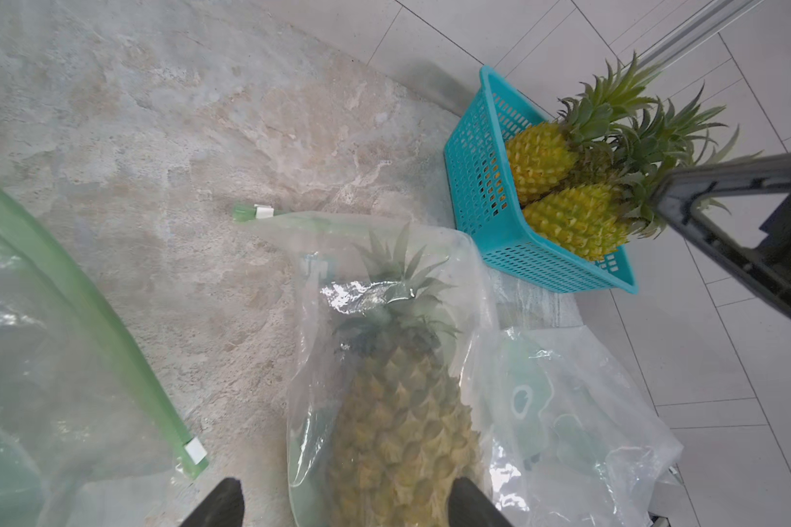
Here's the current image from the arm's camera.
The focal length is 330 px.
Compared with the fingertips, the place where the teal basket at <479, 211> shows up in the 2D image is higher.
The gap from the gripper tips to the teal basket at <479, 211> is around 40.7 centimeters.
